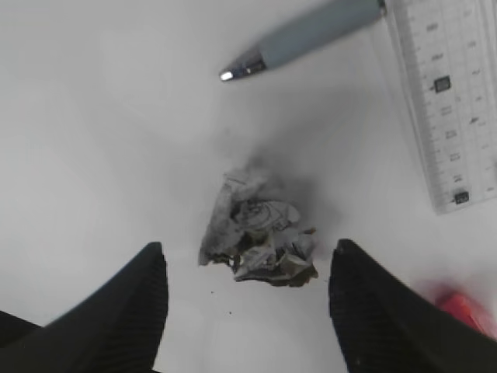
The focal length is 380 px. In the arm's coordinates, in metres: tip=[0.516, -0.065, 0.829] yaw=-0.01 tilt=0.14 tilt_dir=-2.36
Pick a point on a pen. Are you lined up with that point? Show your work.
Pen: pixel (340, 17)
Spot straight below the gripper: (251, 210)
Error right in the picture ≈ 0.026 m
Error up in the picture ≈ 0.064 m
Picture right, in the arm's axes = (cos(yaw), sin(yaw)) = (cos(-0.01), sin(-0.01)) = (1.000, -0.010)
Picture up, in the arm's axes = (-sin(yaw), cos(yaw)) = (0.010, 1.000)
Move = error right × picture right + error up × picture up = 0.026 × (1.000, -0.010) + 0.064 × (0.010, 1.000) = (0.027, 0.064) m
New position = tip + move = (0.516, -0.065) + (0.027, 0.064) = (0.543, -0.001) m
Length of the move = √(0.027² + 0.064²) = 0.069 m
Lined up (within 0.02 m)? 0.069 ≥ 0.02, so no
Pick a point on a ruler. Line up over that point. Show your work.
Ruler: pixel (444, 38)
Spot straight below the gripper: (251, 210)
Error right in the picture ≈ 0.060 m
Error up in the picture ≈ 0.058 m
Picture right, in the arm's axes = (cos(yaw), sin(yaw)) = (cos(-0.01), sin(-0.01)) = (1.000, -0.010)
Picture up, in the arm's axes = (-sin(yaw), cos(yaw)) = (0.010, 1.000)
Move = error right × picture right + error up × picture up = 0.060 × (1.000, -0.010) + 0.058 × (0.010, 1.000) = (0.061, 0.057) m
New position = tip + move = (0.516, -0.065) + (0.061, 0.057) = (0.577, -0.008) m
Length of the move = √(0.061² + 0.057²) = 0.083 m
Lined up already (within 0.02 m)? 0.083 ≥ 0.02, so no
